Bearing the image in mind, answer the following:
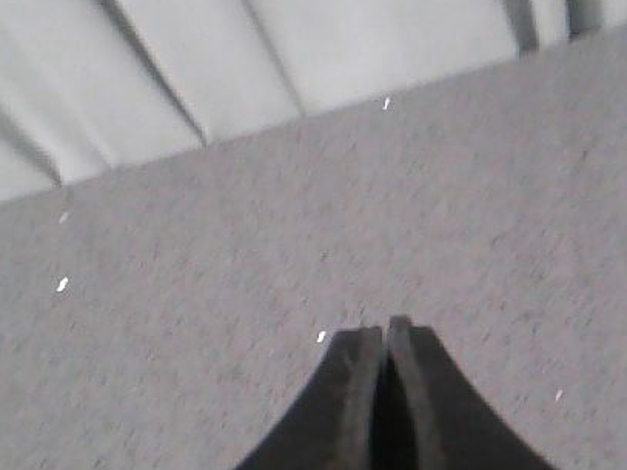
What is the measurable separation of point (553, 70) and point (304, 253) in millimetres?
253

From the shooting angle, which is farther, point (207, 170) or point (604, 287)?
point (207, 170)

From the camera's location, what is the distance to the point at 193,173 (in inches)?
25.98

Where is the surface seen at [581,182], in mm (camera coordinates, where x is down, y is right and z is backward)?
(-37, 188, -517)

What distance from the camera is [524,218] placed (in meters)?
0.515

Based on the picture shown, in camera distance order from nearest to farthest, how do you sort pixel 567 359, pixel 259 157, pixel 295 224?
pixel 567 359
pixel 295 224
pixel 259 157

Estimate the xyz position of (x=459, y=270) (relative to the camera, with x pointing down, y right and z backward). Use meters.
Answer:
(0.024, 0.099, -0.505)

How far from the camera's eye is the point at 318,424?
8.5 centimetres

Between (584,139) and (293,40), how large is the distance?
0.245 meters

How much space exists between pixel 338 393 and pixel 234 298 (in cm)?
46.5

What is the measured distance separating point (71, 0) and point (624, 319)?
442mm

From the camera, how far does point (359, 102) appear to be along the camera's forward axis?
2.137 feet

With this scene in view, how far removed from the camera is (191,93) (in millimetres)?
634

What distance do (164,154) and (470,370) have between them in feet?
1.181

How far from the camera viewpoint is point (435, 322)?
0.486 meters

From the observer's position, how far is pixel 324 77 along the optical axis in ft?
2.100

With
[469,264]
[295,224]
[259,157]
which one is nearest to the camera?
[469,264]

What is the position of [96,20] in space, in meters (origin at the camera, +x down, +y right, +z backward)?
(-0.161, -0.162, -0.581)

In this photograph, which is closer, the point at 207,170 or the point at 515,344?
the point at 515,344

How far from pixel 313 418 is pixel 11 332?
0.569m

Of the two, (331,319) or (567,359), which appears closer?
(567,359)

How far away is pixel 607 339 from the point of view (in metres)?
0.437

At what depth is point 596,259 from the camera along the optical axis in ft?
1.551
